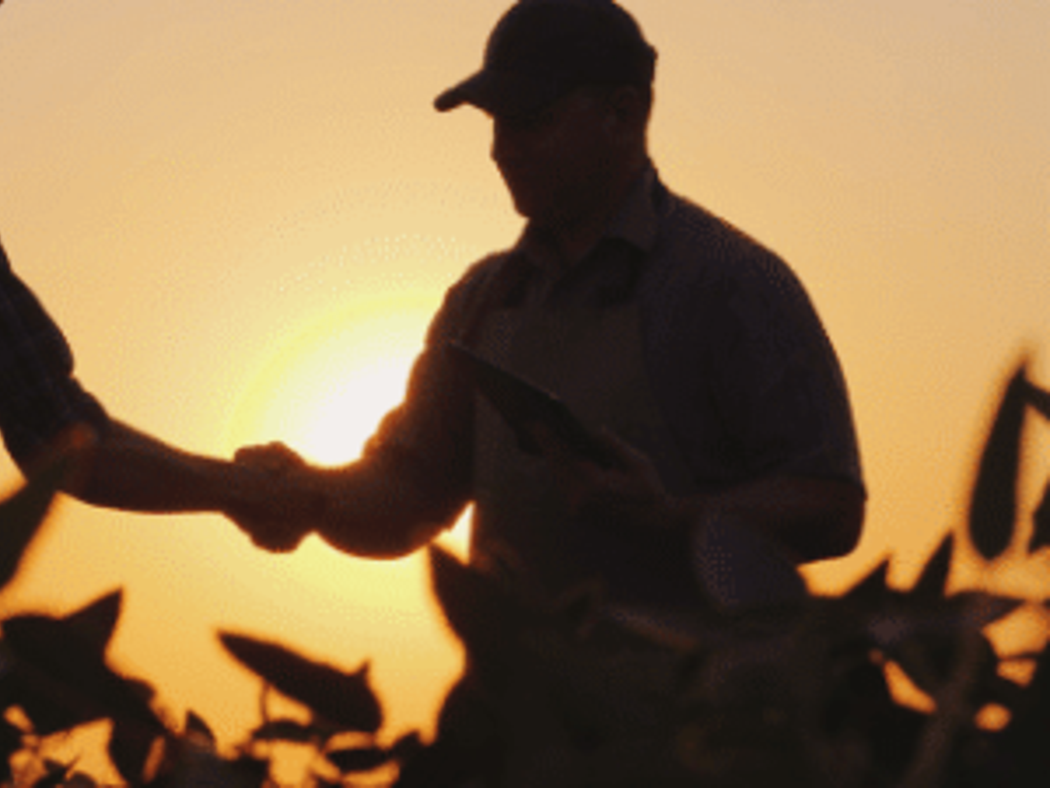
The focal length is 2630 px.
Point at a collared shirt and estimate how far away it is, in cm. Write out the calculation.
Pixel: (691, 351)
Opposite edges: (425, 348), (834, 355)
Size in the image = √((834 - 425)² + (355 - 348)²) = 409 px
Real size ≈ 49.6 cm
Distance = focal length × real size / size in the image = 2630 × 49.6 / 409 = 318.9 cm
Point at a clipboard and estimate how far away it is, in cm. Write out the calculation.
Pixel: (530, 408)
Opposite edges: (446, 348), (614, 464)
Size in the image = √((614 - 446)² + (464 - 348)²) = 204 px
Real size ≈ 18.5 cm
Distance = focal length × real size / size in the image = 2630 × 18.5 / 204 = 238.5 cm
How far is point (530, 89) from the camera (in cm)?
349.1
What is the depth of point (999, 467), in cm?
139.9
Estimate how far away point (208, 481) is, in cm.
311.1
